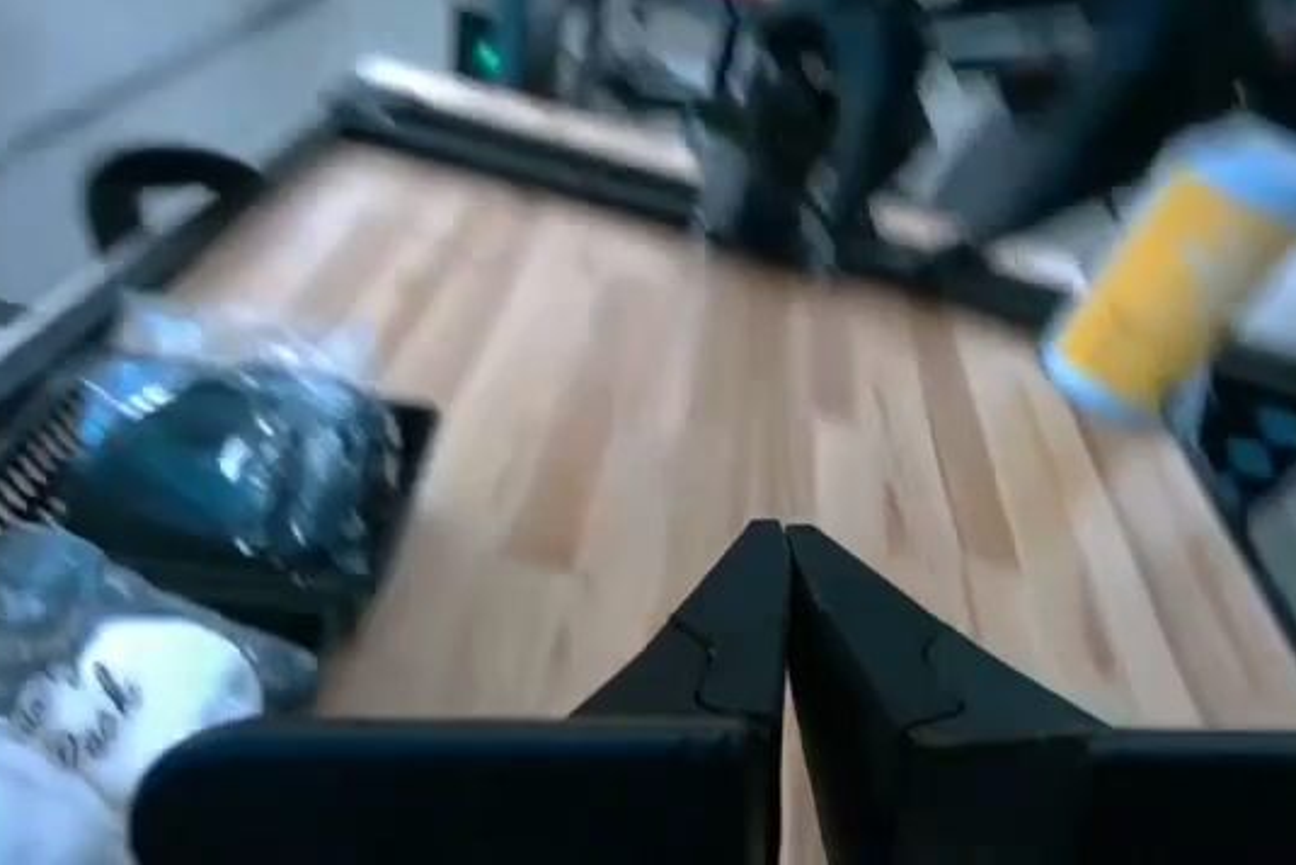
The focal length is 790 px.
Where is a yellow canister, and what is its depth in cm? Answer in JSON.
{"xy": [1246, 197], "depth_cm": 53.6}
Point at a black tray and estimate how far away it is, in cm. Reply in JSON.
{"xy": [308, 609], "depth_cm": 29.1}
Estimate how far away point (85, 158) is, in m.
2.096
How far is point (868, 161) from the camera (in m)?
0.252
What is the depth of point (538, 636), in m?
0.371
